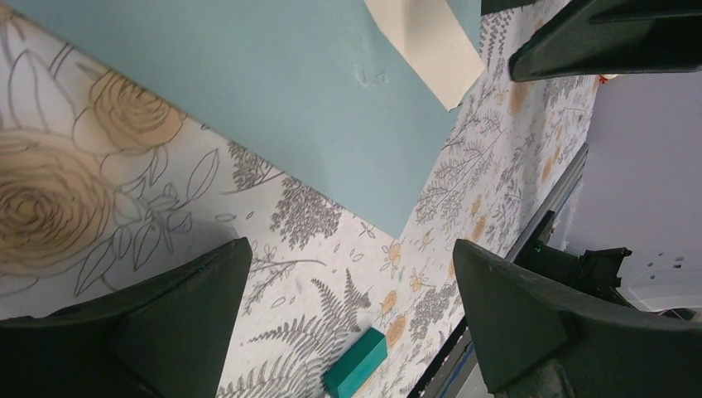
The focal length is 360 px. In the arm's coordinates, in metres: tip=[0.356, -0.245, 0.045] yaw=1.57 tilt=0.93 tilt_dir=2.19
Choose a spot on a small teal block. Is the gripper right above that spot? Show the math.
Small teal block: pixel (349, 372)
Where the gripper would land: (293, 223)
Error right in the picture ≈ 0.032 m
Error up in the picture ≈ -0.118 m
Picture right, in the arm's axes = (cos(yaw), sin(yaw)) = (cos(1.57), sin(1.57)) = (0.001, 1.000)
Picture up, in the arm's axes = (-sin(yaw), cos(yaw)) = (-1.000, 0.001)
Move = error right × picture right + error up × picture up = 0.032 × (0.001, 1.000) + (-0.118) × (-1.000, 0.001) = (0.118, 0.032) m
New position = tip + move = (0.356, -0.245) + (0.118, 0.032) = (0.474, -0.213) m
Distance to move = √(0.118² + 0.032²) = 0.122 m
Lined up (within 0.02 m)? 0.122 ≥ 0.02, so no
